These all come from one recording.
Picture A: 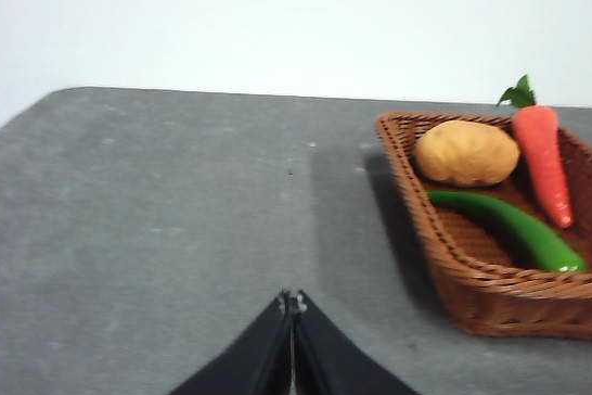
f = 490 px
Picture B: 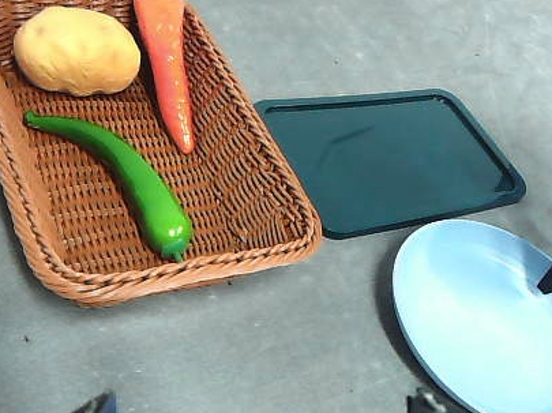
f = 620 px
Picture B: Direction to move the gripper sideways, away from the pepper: right.
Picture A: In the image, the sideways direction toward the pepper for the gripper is right.
